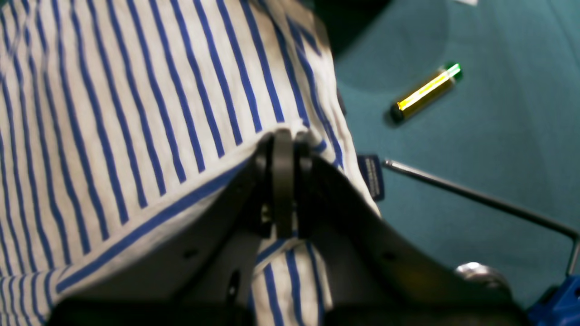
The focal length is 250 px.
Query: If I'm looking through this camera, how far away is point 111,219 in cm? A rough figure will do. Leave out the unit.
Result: 19
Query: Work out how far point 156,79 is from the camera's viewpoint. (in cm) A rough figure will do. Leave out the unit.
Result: 20
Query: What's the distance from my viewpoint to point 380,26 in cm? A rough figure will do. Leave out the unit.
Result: 19
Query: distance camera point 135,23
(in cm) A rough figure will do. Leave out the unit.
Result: 21
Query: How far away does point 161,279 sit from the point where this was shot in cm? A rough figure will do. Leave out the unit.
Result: 5
